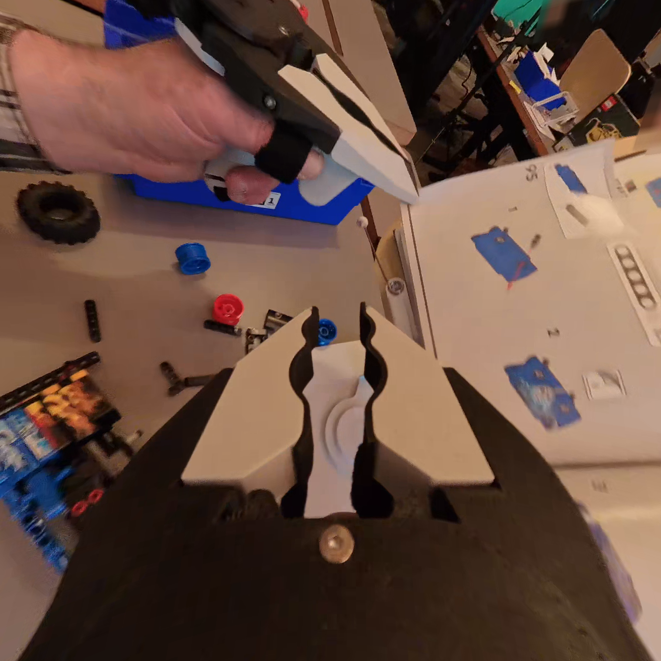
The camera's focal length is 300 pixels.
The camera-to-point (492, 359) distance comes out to 170mm.
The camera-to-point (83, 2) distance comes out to 413mm.
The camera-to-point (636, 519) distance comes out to 122mm.
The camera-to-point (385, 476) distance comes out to 72mm.
